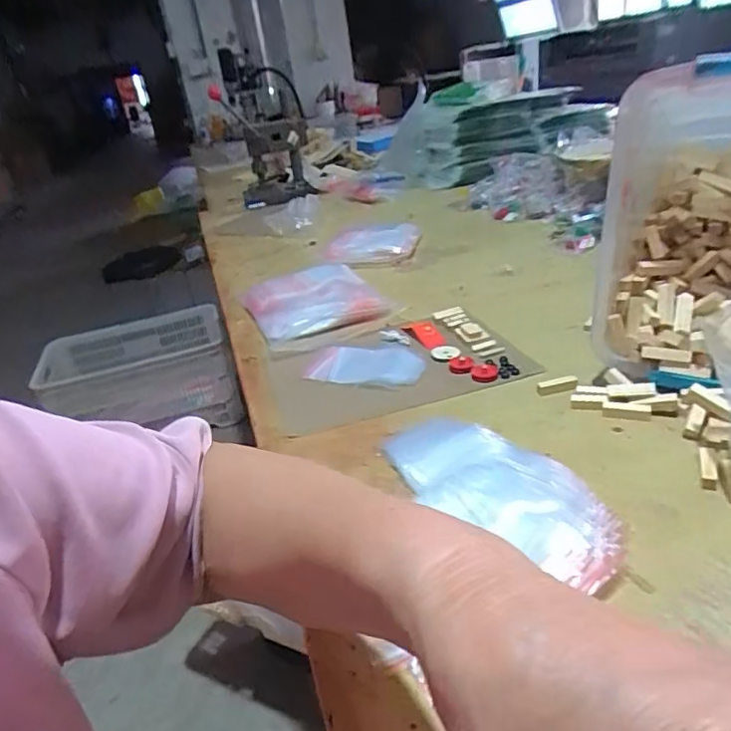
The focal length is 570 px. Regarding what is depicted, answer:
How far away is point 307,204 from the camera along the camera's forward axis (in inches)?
51.86

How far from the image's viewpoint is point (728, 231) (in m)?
0.56

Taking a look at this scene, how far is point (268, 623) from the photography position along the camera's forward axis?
99.7 centimetres

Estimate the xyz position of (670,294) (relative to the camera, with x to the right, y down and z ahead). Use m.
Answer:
(0.300, -0.070, 0.559)

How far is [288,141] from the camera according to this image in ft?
5.50

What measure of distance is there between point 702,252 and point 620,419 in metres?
0.20

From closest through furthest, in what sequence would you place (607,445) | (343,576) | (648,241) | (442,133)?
(343,576)
(607,445)
(648,241)
(442,133)

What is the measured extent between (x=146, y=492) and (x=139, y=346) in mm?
2094

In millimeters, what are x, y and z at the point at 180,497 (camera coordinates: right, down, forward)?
(-99, 70, 304)

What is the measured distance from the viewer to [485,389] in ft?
1.98

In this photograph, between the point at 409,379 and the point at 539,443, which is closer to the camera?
the point at 539,443

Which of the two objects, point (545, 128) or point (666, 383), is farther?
point (545, 128)

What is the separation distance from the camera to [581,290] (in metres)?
0.76

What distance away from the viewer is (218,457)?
338 millimetres

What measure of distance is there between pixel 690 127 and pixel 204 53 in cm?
244.9

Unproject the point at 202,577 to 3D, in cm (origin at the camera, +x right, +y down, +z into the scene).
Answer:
(-9.1, 11.8, 31.7)

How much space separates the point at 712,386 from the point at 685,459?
0.275 feet

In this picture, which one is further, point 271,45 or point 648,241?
point 271,45

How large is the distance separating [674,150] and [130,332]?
6.863 ft

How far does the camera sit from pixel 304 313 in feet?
2.65

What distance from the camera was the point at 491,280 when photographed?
36.98 inches

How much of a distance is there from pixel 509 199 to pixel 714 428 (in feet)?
3.27

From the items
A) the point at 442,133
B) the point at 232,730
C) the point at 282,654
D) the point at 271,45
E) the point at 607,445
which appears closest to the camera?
the point at 607,445
